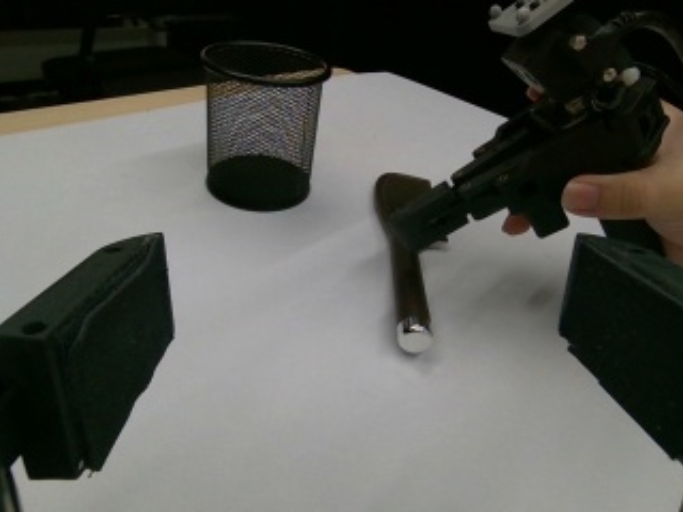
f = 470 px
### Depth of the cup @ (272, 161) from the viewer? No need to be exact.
Its depth is about 33 centimetres.

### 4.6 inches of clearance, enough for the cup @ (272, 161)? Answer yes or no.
Yes

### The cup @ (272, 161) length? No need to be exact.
Around 13 centimetres long.

